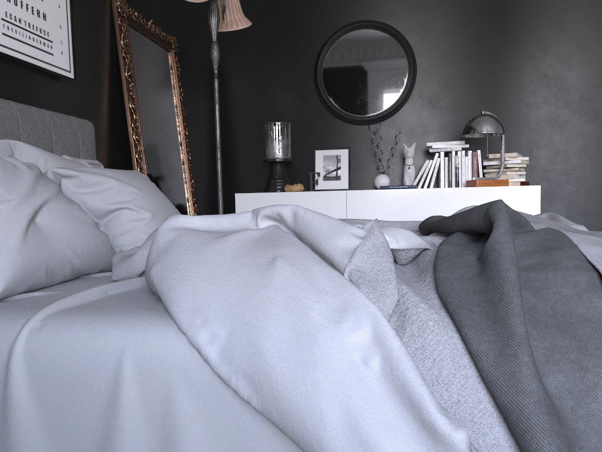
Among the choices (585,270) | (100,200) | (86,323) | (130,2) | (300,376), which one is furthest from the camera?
(130,2)

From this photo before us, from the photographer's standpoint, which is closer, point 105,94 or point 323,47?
point 105,94

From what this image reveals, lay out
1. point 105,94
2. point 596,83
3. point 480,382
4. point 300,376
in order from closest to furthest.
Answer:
point 480,382 → point 300,376 → point 105,94 → point 596,83

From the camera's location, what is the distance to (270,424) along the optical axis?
1.06m

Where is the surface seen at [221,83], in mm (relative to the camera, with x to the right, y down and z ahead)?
(-756, -1452, 4947)

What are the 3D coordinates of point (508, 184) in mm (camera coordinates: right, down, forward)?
(1617, -405, 4067)

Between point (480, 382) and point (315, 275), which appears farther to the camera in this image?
point (315, 275)

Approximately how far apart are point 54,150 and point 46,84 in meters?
0.46

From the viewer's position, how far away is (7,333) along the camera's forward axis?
1.16 metres

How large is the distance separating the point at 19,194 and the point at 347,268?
100 centimetres

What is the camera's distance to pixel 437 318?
100 centimetres

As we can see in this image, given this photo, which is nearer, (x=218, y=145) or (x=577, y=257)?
(x=577, y=257)

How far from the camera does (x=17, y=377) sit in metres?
1.14

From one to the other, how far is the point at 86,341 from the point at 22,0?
214 centimetres

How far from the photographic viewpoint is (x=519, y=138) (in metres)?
4.56

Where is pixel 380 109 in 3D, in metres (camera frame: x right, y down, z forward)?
(0.72, -1.14, 4.70)

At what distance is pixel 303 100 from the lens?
190 inches

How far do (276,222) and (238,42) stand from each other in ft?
12.7

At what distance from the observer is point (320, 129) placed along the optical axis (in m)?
4.83

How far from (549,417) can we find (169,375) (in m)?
0.72

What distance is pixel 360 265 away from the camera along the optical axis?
115 cm

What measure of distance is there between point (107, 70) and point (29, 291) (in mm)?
2294

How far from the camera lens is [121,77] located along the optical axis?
346cm
